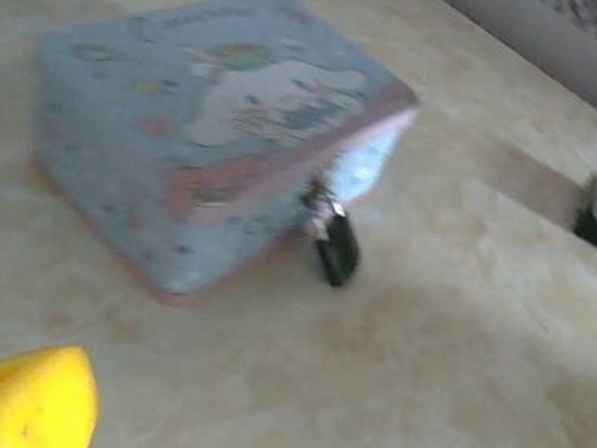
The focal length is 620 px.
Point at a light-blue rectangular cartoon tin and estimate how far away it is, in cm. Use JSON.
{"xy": [208, 130], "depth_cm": 27.7}
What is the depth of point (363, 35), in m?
0.571
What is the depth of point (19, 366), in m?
0.084
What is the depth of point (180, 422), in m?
0.252
